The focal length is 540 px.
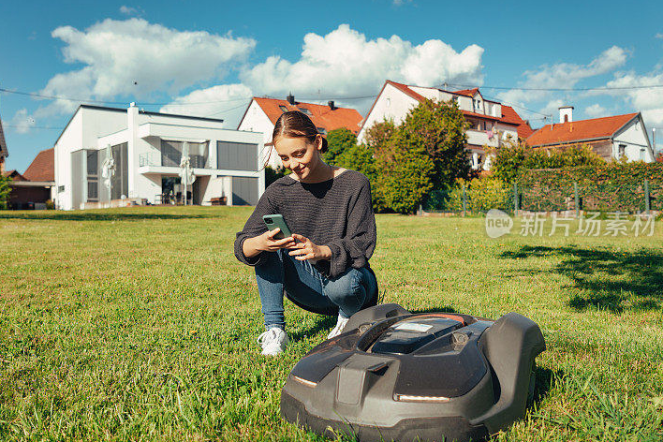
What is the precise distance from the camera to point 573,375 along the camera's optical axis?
2.62 meters

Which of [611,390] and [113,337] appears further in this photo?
[113,337]

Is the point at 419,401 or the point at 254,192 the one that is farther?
the point at 254,192

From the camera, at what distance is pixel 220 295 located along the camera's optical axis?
533 centimetres

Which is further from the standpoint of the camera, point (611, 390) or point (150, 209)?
point (150, 209)

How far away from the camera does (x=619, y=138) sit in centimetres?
4569

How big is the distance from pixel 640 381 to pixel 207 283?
441 centimetres

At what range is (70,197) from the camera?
4740 centimetres

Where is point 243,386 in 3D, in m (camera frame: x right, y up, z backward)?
(-0.43, -0.80, -2.60)

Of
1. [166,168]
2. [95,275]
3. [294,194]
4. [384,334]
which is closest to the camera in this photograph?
[384,334]

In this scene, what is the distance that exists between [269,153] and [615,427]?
7.09 feet

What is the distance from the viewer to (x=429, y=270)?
7.06 m

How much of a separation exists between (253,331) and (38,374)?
136 centimetres

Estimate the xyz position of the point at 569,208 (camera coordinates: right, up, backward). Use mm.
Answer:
(10140, 539, -23304)

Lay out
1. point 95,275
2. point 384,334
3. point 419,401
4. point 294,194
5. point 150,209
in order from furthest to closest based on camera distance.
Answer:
point 150,209
point 95,275
point 294,194
point 384,334
point 419,401

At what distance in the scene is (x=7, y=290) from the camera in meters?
5.56

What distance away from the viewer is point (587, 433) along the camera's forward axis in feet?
6.75

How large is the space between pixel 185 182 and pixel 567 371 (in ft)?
114

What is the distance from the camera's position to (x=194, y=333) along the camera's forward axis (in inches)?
148

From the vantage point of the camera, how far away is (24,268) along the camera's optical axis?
23.4ft

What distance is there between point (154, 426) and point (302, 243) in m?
1.09

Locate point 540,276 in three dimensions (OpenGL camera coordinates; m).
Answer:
(2.48, -0.66, -6.47)

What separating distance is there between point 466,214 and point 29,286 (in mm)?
21147
